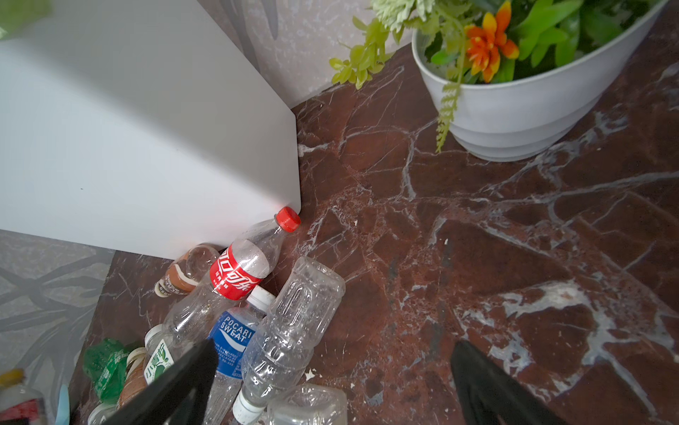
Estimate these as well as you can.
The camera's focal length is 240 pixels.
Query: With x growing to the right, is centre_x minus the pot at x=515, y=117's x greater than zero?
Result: No.
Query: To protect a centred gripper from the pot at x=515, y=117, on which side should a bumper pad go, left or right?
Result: Right.
